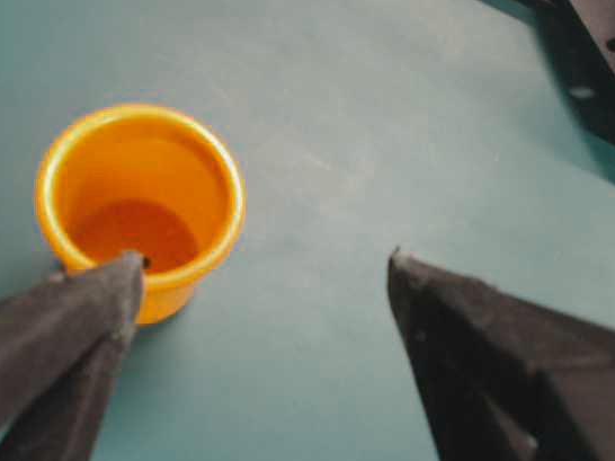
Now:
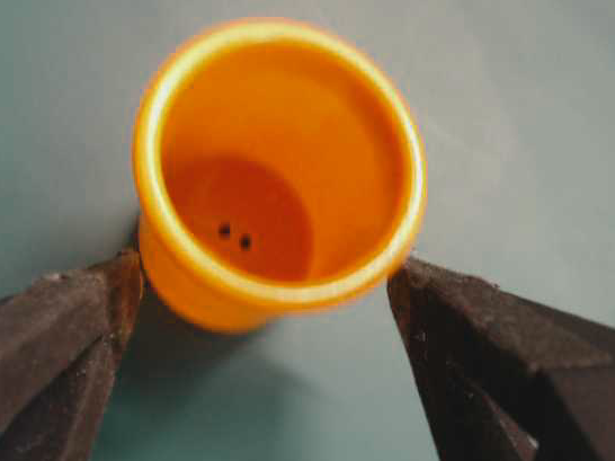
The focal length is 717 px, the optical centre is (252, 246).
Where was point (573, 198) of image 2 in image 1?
[413, 203]
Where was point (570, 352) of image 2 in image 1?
on the gripper
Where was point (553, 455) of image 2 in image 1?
on the gripper
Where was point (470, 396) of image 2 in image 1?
on the gripper
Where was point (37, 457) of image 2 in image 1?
on the gripper
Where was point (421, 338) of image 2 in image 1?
on the gripper
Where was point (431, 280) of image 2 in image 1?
on the gripper
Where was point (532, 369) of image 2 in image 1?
on the gripper
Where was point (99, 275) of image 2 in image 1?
on the gripper
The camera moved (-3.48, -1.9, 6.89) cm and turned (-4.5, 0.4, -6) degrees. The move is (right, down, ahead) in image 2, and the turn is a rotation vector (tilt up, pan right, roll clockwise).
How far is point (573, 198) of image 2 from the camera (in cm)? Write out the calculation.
Same point in image 1: (413, 203)
Lens distortion: small
Without the rotation = (413, 203) rotated by (4.5, -0.4, 6) degrees = (415, 163)
Shift in x = 415 - 573 = -158 px
Pixels from centre = 415 - 252 = 163 px
Depth = (focal length · move right - pixels from centre · move ahead) / shift = (717 · (-3.48) - 163 · 6.89) / (-158) = (-2495.16 - 1123.07) / (-158) = -3618.23 / (-158) = 22.9 cm
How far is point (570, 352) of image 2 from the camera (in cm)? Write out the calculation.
Same point in image 1: it moves with the camera, so can't triangulate
Depth ≈ 10.0 cm
